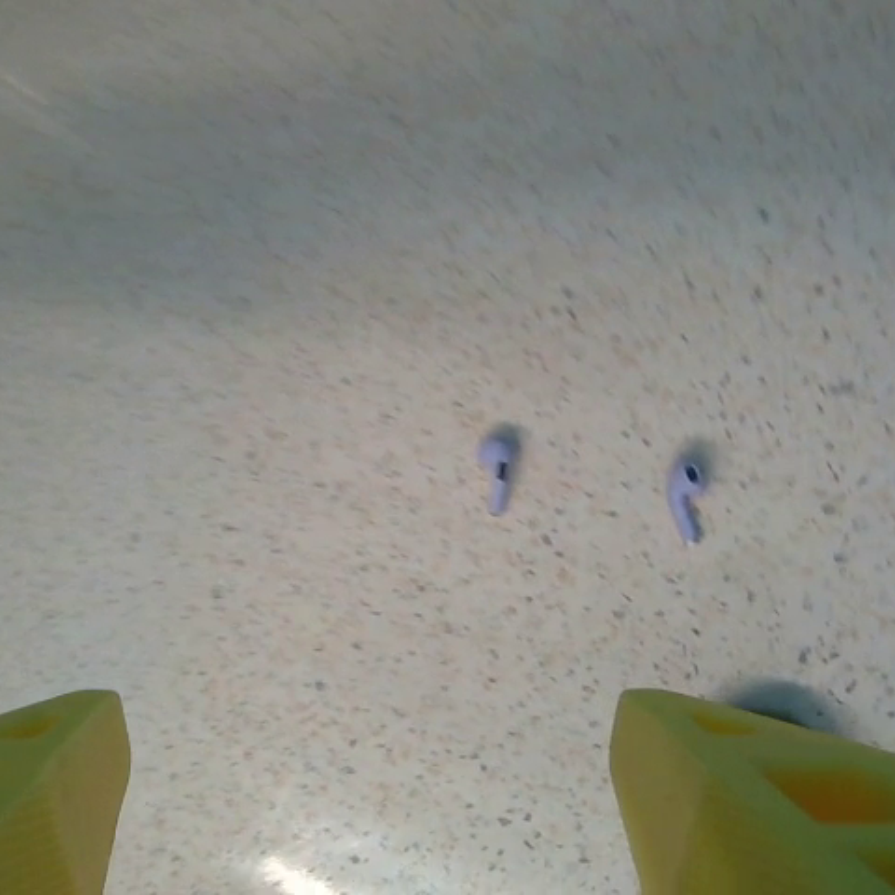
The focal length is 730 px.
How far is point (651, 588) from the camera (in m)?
0.28
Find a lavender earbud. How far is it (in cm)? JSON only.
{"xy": [687, 480], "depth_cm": 26.6}
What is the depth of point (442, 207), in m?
0.35
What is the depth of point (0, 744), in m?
0.07
